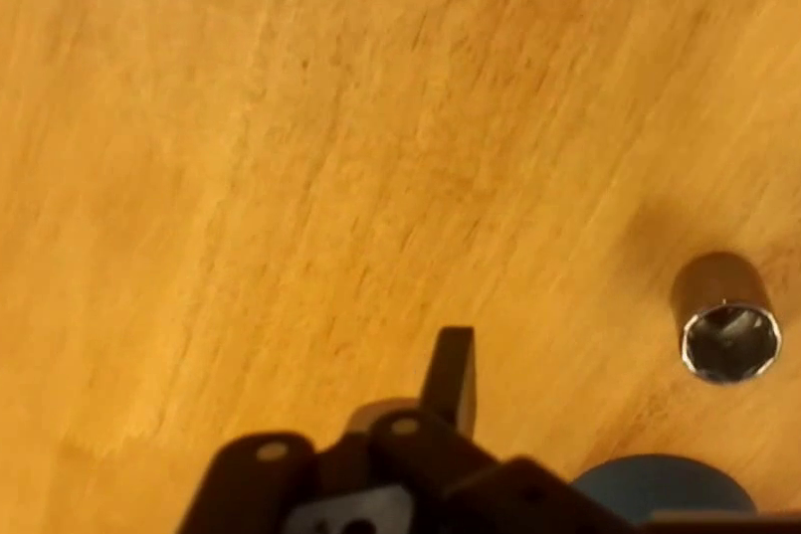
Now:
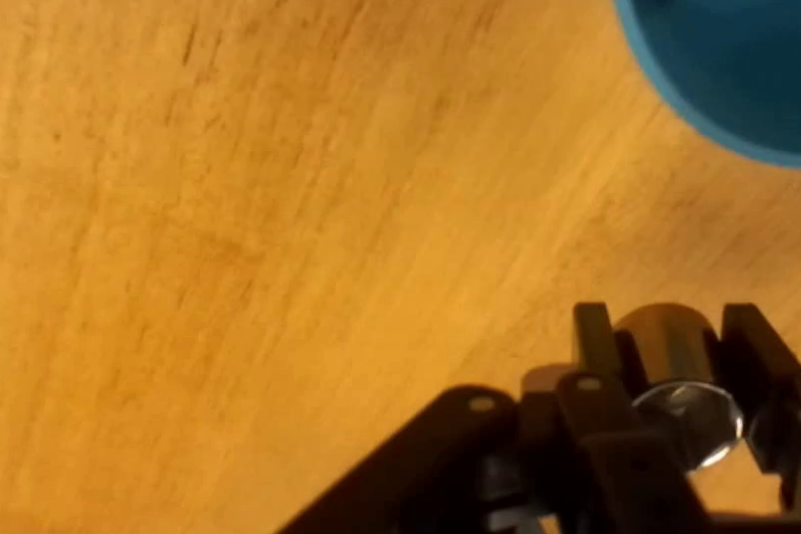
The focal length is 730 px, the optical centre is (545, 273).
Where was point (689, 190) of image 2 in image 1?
out of view
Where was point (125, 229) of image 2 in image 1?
[359, 163]
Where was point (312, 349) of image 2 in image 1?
[531, 297]
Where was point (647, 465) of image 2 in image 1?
on the gripper
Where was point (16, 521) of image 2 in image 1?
hidden
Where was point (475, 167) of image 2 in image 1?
[728, 90]
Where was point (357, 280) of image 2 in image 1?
[587, 220]
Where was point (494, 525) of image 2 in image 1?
on the gripper
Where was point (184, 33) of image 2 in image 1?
out of view
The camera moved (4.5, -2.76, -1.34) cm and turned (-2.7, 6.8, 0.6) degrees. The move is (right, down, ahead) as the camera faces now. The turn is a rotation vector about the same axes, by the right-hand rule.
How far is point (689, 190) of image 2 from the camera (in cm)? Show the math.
Match in image 1: out of view, so can't triangulate
Depth by eye ~ 21.3 cm
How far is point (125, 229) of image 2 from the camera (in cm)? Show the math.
Match in image 1: (359, 163)
Lens distortion: small
Corrected for the turn = (359, 163) rotated by (2.7, -6.8, -0.6) degrees = (260, 125)
Shift in x = 260 - 125 = 135 px
Pixels from centre = 260 - 545 = -285 px
Depth = (focal length * move right - pixels from centre * move ahead) / shift = (730 * 4.5 - (-285) * (-1.34)) / 135 = (3285 - 381.9) / 135 = 2903.1 / 135 = 21.5 cm
